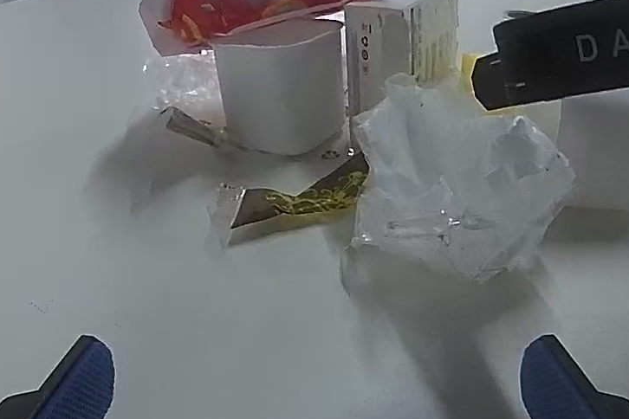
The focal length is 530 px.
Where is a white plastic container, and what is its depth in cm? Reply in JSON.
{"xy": [282, 82], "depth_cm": 25.8}
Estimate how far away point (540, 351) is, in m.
0.11
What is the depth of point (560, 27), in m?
0.12
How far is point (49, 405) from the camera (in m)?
0.09
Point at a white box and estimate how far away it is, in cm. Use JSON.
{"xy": [402, 28], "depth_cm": 24.5}
